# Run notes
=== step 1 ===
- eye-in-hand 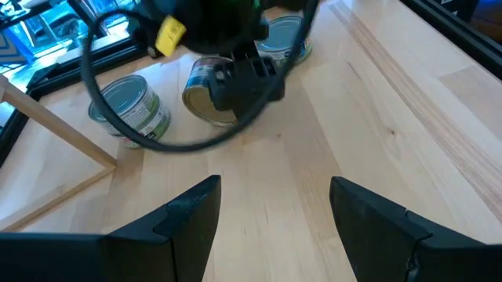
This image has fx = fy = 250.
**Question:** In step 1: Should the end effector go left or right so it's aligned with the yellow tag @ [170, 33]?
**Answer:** left

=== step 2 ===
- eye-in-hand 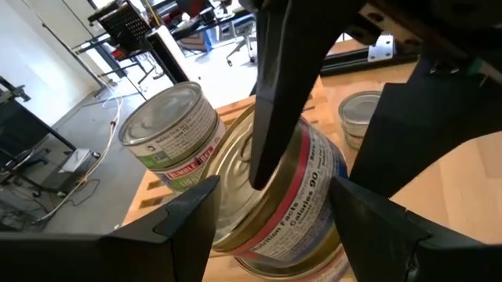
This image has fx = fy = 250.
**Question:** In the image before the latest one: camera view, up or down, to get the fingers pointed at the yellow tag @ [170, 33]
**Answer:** up

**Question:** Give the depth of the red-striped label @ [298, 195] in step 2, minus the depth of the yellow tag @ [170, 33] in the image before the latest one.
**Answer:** -95 millimetres

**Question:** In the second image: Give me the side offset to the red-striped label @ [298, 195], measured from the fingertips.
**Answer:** right by 8 millimetres

